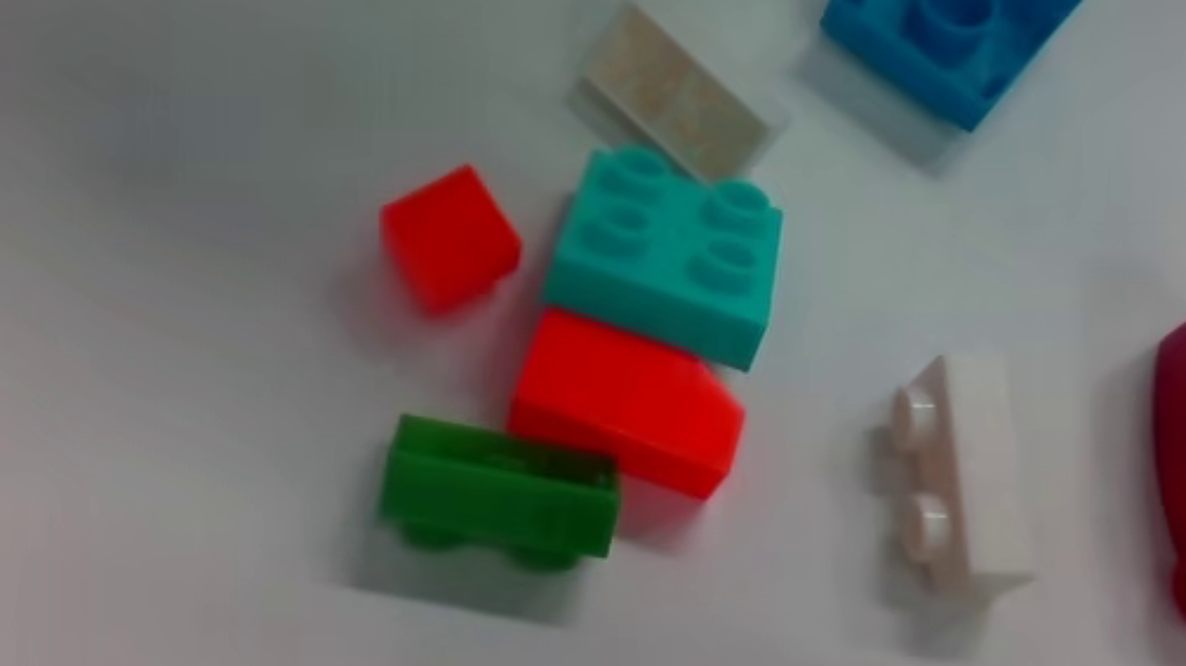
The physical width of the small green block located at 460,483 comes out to 1.6 centimetres.
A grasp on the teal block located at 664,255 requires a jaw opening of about 3.0 centimetres.
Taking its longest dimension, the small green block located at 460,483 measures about 3.1 centimetres.
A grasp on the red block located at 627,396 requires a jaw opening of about 1.7 centimetres.
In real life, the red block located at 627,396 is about 3.1 centimetres long.
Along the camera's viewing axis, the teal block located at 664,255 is 20.3 centimetres out.
